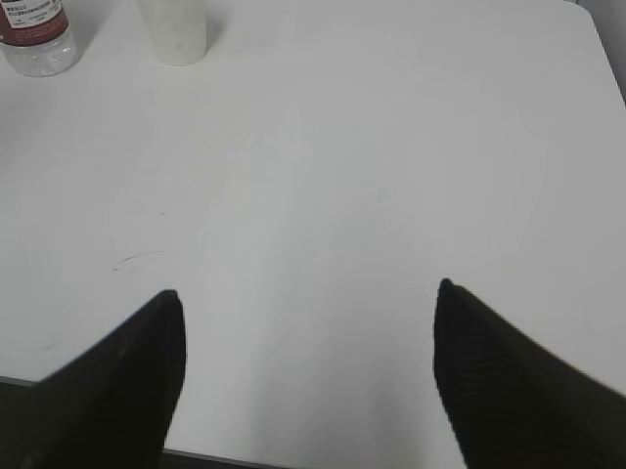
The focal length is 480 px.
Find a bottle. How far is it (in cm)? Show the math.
Location: (174, 21)
Edges: (148, 32), (206, 32)
Size in pixels = 206 − 148 = 58 px
Real size ≈ 5.6 cm
Distance from the camera = focal length × real size ÷ size in pixels = 480 × 5.6 ÷ 58 = 46.3 cm
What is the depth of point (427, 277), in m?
0.37
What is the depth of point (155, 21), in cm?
45.4
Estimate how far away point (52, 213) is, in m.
0.37
